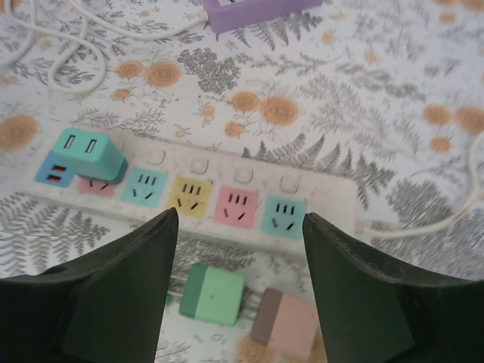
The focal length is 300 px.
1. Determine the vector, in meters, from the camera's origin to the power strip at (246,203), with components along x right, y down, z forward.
(0.002, 0.020, 0.258)
